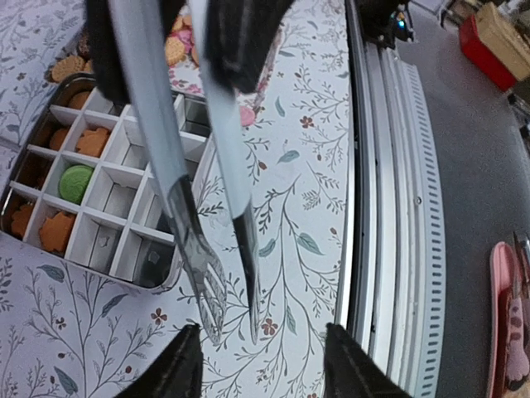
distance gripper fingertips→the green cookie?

22.2 centimetres.

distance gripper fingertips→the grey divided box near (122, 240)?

15.3 centimetres.

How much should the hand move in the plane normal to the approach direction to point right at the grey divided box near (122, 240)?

Left: 11.0 centimetres; down: 3.1 centimetres.

